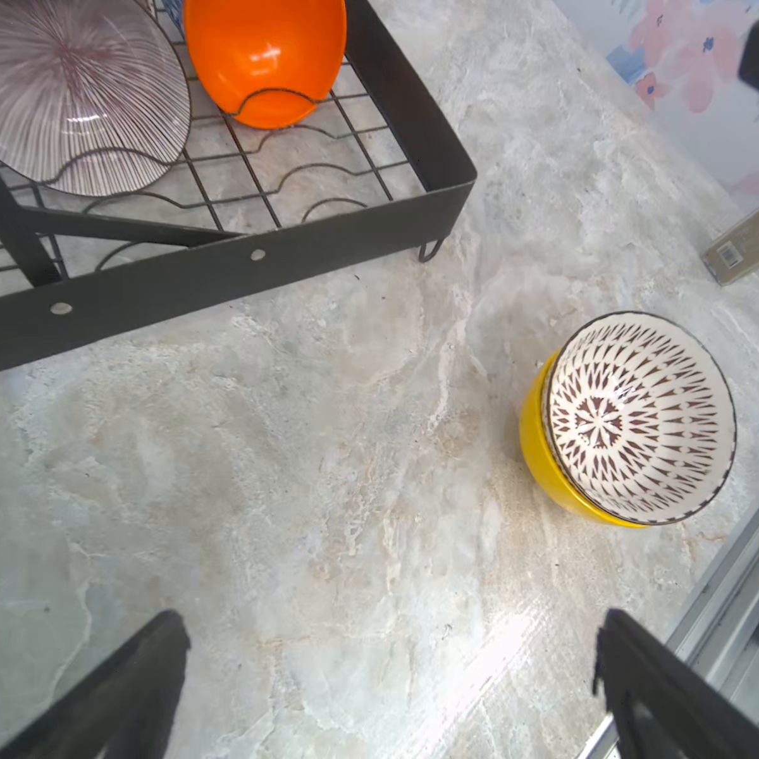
Q1. If the image centre were the origin and the x-axis pointed right, would the yellow bowl @ [560, 488]'s x value be positive or negative?
A1. positive

Q2. Is the lattice bowl @ [627, 420] farther from the right or left edge of the photo?
A2. left

Q3. Scanning the photo from its right edge to its left, does the centre come before or after the plain orange bowl @ [260, 45]?
A3. before

